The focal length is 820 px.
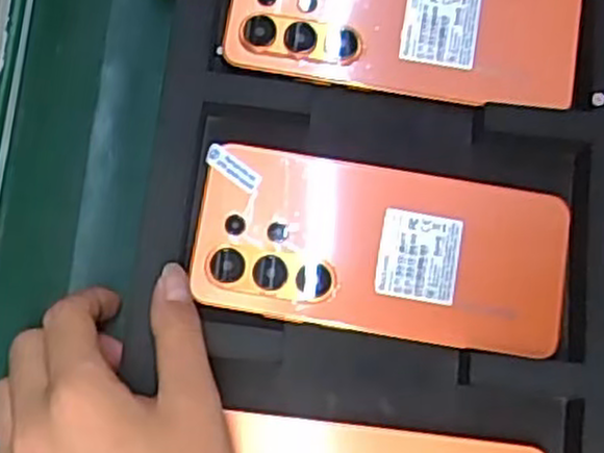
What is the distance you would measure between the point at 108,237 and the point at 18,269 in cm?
4.5

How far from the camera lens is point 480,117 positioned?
0.396 metres

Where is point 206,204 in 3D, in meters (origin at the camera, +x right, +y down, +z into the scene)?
(-0.045, -0.010, 0.382)

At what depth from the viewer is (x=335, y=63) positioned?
1.299ft

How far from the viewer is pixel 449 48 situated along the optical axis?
0.401 meters

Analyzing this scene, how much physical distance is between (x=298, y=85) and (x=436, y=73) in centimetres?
6.8

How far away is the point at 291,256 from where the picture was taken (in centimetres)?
37.9

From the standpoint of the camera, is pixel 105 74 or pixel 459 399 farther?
pixel 105 74

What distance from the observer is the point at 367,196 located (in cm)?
38.7

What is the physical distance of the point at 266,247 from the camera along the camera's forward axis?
37.9cm

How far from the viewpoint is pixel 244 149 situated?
0.386 meters

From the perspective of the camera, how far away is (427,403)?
373mm

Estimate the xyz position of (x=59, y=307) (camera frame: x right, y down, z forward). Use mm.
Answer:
(-101, 34, 337)

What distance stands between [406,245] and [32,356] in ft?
0.565

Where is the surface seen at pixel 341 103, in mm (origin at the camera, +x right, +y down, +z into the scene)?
(19, -59, 395)

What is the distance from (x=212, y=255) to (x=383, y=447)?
114 millimetres

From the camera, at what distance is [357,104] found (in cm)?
39.7

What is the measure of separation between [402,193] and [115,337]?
5.92 inches

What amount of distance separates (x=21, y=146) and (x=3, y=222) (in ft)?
0.129
